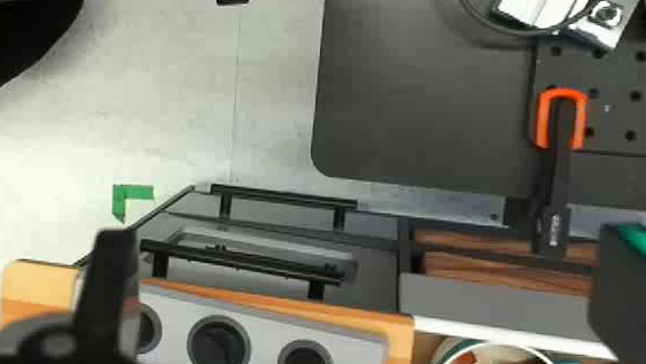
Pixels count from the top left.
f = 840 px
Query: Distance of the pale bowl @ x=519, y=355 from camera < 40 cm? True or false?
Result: False
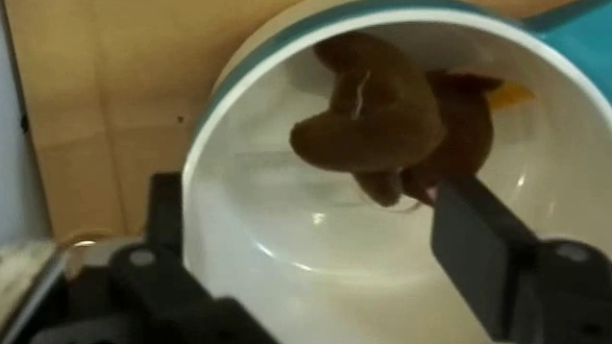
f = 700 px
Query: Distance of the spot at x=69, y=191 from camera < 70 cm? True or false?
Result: True
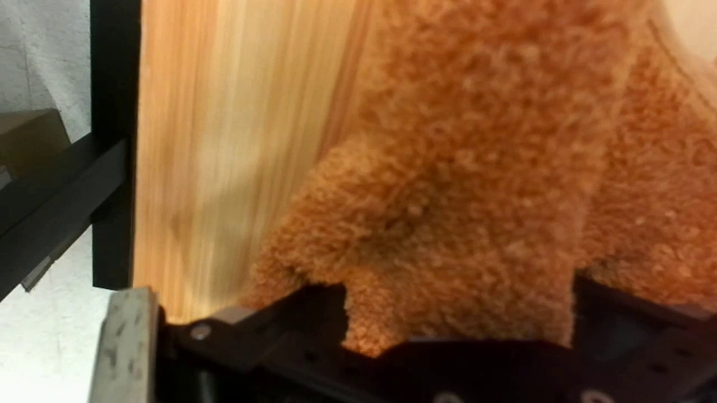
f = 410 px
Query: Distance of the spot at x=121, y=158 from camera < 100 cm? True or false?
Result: True
